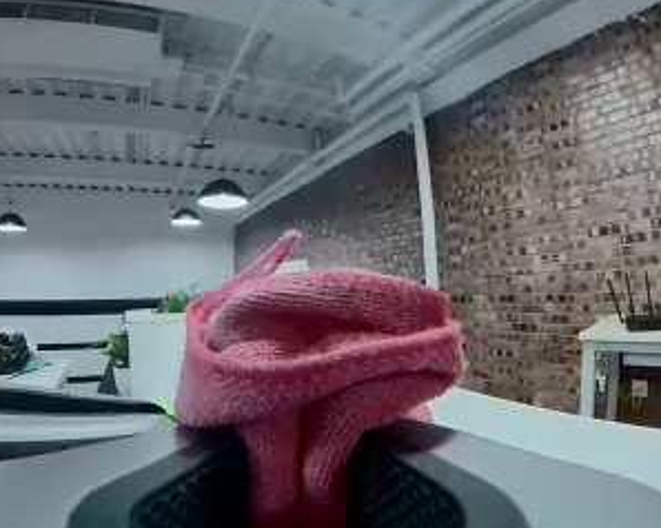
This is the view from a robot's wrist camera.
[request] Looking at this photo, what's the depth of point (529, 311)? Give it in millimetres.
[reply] Roughly 1970 millimetres.
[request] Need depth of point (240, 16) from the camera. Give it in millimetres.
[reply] It's roughly 1730 millimetres from the lens.
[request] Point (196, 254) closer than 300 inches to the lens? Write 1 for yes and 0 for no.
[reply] 1
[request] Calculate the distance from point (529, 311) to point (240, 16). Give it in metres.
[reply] About 2.575 metres, straight-line.
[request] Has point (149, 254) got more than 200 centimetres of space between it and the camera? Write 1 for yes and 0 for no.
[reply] 1
